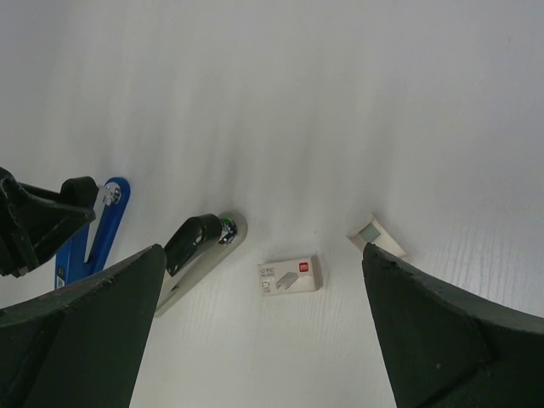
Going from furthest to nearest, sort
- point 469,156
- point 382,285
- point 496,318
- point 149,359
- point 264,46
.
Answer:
point 149,359 → point 264,46 → point 469,156 → point 382,285 → point 496,318

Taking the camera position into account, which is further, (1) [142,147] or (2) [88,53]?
(2) [88,53]

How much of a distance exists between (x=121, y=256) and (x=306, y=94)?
28.0cm

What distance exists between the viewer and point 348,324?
30.1 centimetres

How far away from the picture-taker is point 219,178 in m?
0.356

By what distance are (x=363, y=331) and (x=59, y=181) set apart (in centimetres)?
41.6

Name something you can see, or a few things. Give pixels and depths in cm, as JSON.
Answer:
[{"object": "blue stapler", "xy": [94, 234], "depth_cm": 38.5}]

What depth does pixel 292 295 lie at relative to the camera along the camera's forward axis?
0.320 m

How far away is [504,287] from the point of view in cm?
26.2

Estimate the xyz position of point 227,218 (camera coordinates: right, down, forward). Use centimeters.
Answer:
(-4.5, 1.2, 33.9)

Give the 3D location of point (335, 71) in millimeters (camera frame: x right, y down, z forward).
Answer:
(61, -130, 320)

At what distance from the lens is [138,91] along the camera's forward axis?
1.318 ft

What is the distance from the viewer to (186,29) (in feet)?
1.259

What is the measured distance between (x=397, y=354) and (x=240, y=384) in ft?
0.876

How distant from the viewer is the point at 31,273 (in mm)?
446

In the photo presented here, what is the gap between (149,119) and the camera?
0.394 metres

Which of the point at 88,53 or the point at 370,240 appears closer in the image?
the point at 370,240

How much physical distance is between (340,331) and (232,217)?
0.153 metres
